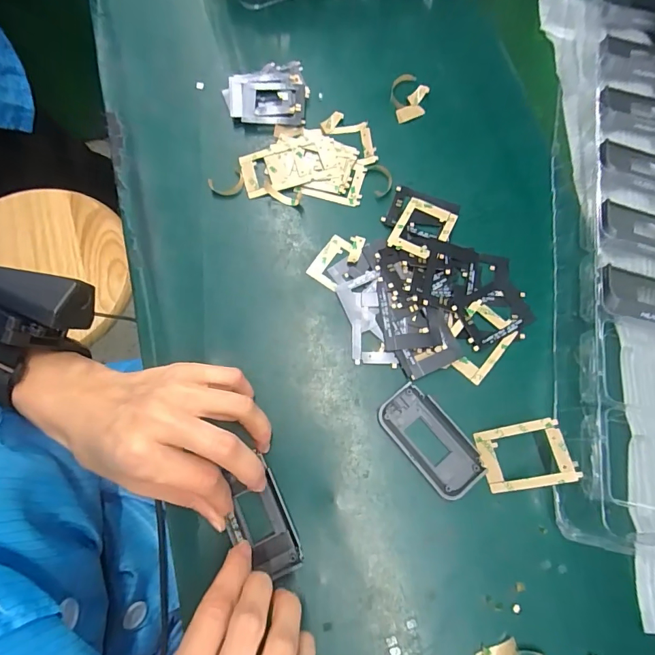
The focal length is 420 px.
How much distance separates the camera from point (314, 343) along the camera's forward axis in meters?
0.306

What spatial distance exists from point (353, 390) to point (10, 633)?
21.3cm

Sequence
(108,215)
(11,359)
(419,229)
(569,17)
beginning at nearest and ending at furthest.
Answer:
(11,359) → (419,229) → (569,17) → (108,215)

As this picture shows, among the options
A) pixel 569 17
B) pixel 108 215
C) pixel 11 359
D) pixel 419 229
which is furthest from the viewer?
pixel 108 215

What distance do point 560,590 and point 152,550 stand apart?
0.313 metres

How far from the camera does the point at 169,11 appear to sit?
1.312ft

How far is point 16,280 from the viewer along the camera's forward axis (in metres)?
0.248

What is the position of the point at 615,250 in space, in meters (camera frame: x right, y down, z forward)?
(0.214, -0.057, 0.311)

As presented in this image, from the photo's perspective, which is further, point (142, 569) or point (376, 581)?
point (142, 569)

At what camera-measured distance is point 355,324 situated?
1.008 feet

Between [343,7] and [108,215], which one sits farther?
[108,215]

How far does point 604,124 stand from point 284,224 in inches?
11.14

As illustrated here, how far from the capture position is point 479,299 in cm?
31.1

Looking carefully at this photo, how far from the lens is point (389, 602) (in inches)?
10.28

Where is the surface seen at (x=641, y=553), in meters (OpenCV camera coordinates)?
(0.199, 0.144, 0.266)

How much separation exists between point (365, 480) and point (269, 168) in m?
0.251

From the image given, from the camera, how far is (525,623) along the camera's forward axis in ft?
0.848

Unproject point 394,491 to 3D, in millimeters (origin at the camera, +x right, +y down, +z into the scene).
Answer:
(44, 108, 277)

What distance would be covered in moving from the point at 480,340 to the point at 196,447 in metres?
0.204

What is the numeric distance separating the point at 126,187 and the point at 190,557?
28.2 cm

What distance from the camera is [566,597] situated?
0.263 metres

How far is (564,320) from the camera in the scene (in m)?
0.311

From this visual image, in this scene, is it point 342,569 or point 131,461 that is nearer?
point 131,461
